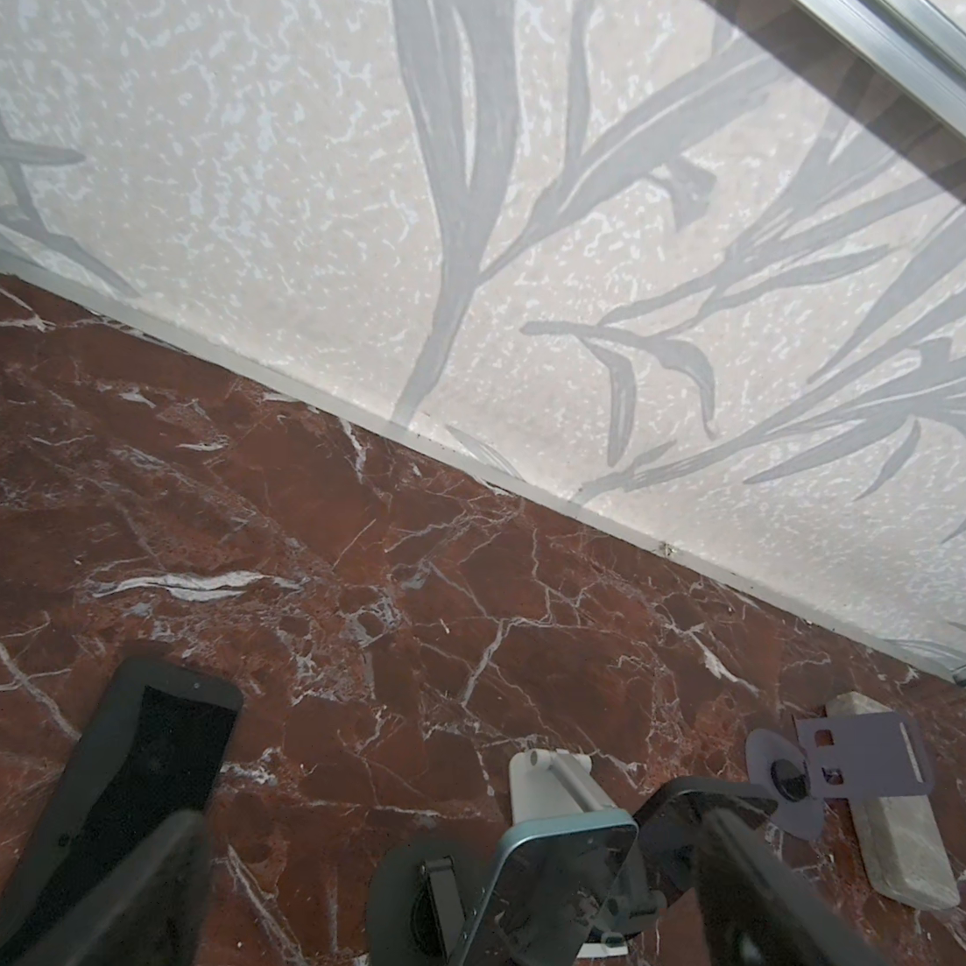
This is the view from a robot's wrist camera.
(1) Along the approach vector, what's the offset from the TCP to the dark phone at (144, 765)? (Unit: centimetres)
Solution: around 15.7 cm
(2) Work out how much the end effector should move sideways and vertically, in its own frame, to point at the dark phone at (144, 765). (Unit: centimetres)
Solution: left: 16.1 cm; down: 16.2 cm
